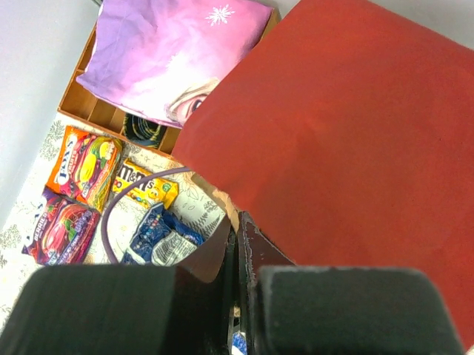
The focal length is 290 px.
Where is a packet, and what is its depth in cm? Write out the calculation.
Location: (87, 160)
Endpoints: (74, 198), (96, 135)
Span in the image = √((96 - 74)² + (198 - 135)²) = 67 px
Actual span ≈ 12.3 cm
Depth = focal length · actual span / span in the image = 290 · 12.3 / 67 = 53.2 cm
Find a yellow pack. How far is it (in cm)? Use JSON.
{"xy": [158, 190], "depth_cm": 46.8}
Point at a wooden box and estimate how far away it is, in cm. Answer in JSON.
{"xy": [79, 105], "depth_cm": 55.2}
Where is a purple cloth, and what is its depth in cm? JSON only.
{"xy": [164, 52], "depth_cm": 42.7}
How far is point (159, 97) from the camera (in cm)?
40.6
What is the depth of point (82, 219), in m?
0.508
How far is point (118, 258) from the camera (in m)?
0.493
